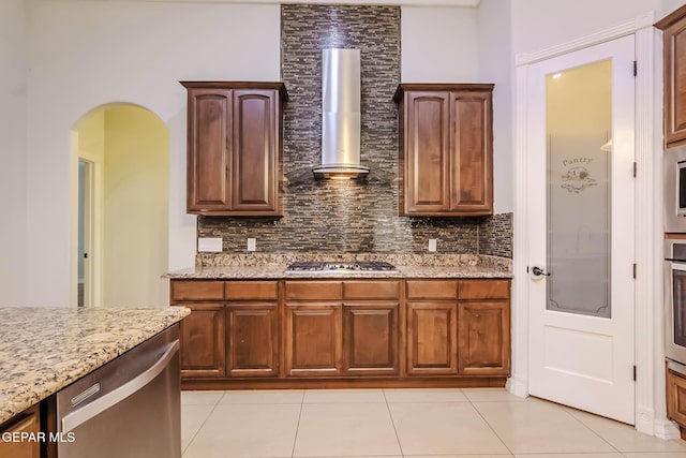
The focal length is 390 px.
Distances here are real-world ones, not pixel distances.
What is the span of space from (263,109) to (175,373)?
2382mm

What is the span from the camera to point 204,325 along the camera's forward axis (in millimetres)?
2973

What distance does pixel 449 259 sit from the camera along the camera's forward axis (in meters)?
3.67

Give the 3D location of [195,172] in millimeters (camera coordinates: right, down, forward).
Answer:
(-1230, -474, 3229)

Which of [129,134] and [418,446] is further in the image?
[129,134]

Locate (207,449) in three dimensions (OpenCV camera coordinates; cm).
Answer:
(-78, 127, 222)

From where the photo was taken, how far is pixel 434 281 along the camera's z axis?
301 centimetres

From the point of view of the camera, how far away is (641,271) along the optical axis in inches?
95.8

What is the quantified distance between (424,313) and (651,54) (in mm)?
2244

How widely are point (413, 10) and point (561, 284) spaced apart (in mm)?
2825

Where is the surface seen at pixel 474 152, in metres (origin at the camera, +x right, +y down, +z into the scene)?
(1.11, -0.64, 3.27)

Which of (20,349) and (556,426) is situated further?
(556,426)

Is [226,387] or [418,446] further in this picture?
[226,387]

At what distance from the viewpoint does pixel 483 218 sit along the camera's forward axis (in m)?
3.56

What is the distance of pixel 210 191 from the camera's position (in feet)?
10.6

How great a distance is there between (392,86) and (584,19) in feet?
5.22

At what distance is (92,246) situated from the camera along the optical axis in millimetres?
4652

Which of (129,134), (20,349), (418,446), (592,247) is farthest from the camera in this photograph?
(129,134)

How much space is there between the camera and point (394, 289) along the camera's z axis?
301 centimetres

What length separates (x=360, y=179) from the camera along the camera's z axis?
3.70 metres

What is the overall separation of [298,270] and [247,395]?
1.02 m

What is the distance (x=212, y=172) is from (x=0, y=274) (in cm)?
212

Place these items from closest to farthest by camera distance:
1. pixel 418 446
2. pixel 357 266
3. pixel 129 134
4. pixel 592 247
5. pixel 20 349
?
pixel 20 349
pixel 418 446
pixel 592 247
pixel 357 266
pixel 129 134
